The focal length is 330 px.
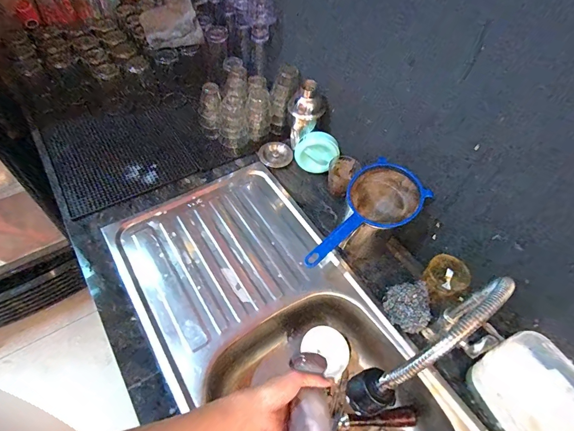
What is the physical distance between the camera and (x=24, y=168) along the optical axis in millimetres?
1043

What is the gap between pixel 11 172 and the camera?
3.293 feet

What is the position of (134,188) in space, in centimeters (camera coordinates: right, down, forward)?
(-36.1, -6.4, 76.2)

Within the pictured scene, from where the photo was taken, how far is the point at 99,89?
2.820ft

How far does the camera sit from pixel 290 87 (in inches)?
31.47

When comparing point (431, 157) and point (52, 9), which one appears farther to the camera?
point (52, 9)

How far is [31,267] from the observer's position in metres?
1.210

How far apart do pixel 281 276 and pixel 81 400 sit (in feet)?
4.553

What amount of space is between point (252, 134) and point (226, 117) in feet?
0.280

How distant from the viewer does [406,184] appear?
0.660 meters

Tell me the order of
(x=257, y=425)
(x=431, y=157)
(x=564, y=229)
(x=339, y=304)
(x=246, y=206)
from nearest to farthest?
(x=257, y=425) < (x=564, y=229) < (x=431, y=157) < (x=339, y=304) < (x=246, y=206)

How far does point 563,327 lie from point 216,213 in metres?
0.647

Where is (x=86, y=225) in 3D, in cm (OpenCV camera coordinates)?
(-43.3, 2.2, 69.0)

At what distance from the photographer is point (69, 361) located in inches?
55.99

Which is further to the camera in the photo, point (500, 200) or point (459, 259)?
point (459, 259)

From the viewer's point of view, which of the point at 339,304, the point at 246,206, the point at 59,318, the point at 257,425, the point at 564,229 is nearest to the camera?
the point at 257,425

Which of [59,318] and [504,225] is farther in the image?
[59,318]

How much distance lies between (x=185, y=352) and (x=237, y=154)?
0.484 metres

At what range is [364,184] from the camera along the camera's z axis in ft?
2.277

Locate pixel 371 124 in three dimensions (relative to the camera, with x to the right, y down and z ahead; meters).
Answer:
(0.178, -0.192, 0.718)

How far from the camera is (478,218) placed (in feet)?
1.896

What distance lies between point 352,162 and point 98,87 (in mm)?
696

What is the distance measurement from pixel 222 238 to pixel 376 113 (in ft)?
1.369
